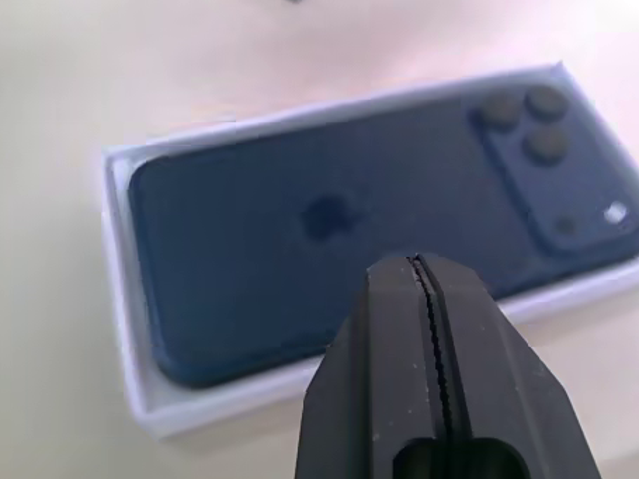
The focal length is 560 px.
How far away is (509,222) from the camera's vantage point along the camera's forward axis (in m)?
0.16

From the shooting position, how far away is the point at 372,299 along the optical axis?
0.244 feet

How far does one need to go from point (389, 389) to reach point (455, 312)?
0.01m

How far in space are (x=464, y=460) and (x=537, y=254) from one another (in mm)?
107

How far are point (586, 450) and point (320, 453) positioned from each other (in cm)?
2.9

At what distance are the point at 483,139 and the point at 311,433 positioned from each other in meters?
0.13

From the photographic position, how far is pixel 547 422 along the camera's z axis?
0.196 ft

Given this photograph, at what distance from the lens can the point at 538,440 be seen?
0.187ft

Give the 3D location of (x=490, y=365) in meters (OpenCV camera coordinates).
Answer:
(0.020, 0.015, 0.064)

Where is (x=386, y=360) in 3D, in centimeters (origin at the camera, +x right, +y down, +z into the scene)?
(0.8, 1.4, 6.5)

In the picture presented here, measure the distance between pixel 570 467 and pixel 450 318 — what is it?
0.02m

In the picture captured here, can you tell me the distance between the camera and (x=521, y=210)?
159 millimetres

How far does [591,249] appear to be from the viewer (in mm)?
154

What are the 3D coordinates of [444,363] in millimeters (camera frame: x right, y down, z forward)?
(15, 15, 64)

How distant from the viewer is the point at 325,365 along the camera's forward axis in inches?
2.75

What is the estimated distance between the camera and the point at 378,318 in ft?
0.23

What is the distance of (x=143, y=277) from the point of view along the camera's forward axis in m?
0.15
